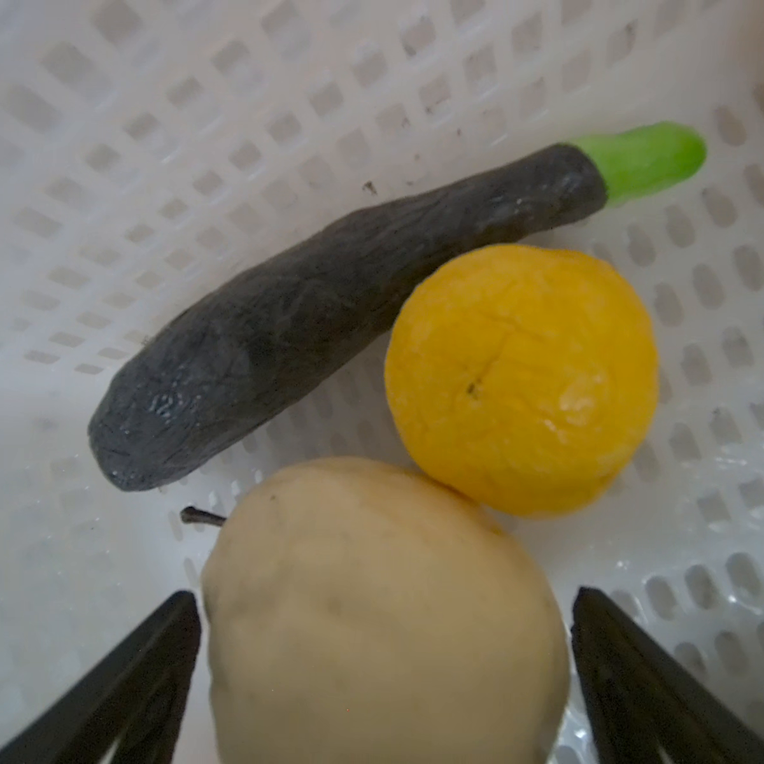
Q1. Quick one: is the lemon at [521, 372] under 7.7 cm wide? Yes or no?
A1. Yes.

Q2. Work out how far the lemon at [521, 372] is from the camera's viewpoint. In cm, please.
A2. Approximately 7.0 cm.

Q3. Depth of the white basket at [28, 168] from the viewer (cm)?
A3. Approximately 8.0 cm.

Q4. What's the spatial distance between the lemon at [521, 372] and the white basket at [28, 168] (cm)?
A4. Approximately 9.7 cm.

